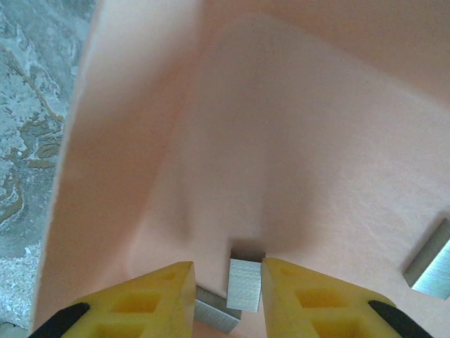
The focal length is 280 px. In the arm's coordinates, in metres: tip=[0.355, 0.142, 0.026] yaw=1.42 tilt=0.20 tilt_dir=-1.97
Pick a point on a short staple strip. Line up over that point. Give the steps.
Short staple strip: pixel (245, 284)
Going straight down, the gripper lands at: (231, 262)
Gap right in the picture ≈ 0.005 m
Gap up in the picture ≈ -0.009 m
Picture right, in the arm's axes = (cos(yaw), sin(yaw)) = (cos(1.42), sin(1.42)) = (0.150, 0.989)
Picture up, in the arm's axes = (-sin(yaw), cos(yaw)) = (-0.989, 0.150)
Move = gap right * picture right + gap up * picture up = 0.005 * (0.150, 0.989) + (-0.009) * (-0.989, 0.150) = (0.010, 0.004) m
Goal = tip + move = (0.355, 0.142) + (0.010, 0.004) = (0.365, 0.146) m
Length of the move = sqrt(0.010^2 + 0.004^2) = 0.011 m
Lined up before moving (within 0.02 m)? 0.011 < 0.02, so yes
